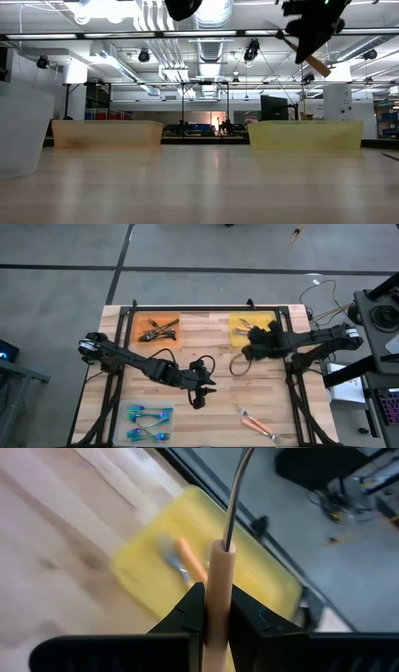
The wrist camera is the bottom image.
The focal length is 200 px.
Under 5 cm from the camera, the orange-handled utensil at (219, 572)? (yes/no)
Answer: no
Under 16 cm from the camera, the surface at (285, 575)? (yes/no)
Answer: no
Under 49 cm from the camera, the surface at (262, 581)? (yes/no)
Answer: yes
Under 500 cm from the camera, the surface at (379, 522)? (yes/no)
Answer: yes
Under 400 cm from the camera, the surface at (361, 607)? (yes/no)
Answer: yes
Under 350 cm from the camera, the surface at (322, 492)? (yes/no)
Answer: yes
